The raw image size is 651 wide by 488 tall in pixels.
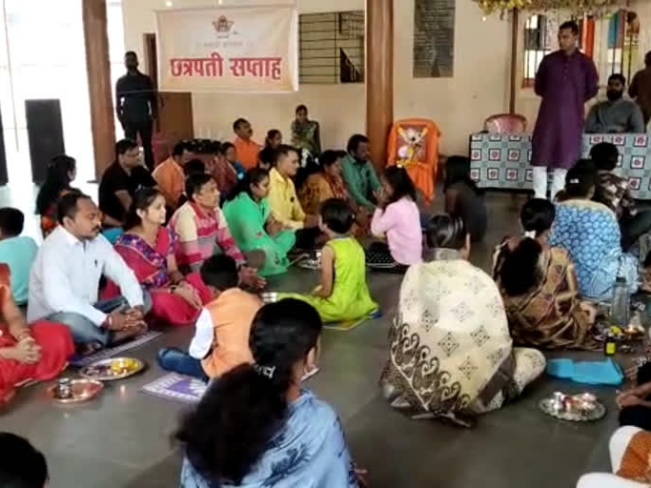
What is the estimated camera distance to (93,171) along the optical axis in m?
10.8

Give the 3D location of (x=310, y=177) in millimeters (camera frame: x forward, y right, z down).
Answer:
(6807, -125, -543)

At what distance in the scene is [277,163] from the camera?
6174 millimetres

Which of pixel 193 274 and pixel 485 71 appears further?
pixel 485 71

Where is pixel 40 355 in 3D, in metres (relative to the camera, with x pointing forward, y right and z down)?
(3.71, -1.28, 0.50)

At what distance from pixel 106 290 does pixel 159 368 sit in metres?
0.85

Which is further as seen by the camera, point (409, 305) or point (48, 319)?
point (48, 319)

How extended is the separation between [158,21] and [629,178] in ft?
15.7

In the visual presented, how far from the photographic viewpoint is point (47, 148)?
10649 mm

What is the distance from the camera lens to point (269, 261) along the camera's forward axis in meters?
5.66

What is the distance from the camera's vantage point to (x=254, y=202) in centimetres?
567

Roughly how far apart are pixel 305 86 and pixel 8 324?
27.0 feet

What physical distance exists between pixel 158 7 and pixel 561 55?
287 inches

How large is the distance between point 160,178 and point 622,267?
3.49 metres

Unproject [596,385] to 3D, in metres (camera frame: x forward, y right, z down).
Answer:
(3.68, 1.19, 0.62)

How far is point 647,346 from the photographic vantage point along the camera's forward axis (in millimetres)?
3507

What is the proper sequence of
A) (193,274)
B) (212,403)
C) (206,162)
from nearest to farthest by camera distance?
(212,403), (193,274), (206,162)

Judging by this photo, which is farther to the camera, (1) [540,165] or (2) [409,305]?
(1) [540,165]

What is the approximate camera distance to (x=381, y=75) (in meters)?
7.37

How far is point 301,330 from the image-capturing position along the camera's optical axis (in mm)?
2085

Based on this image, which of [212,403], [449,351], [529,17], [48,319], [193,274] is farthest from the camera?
[529,17]

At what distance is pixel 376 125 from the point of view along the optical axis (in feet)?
24.9

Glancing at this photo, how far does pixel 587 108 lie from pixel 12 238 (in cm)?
685
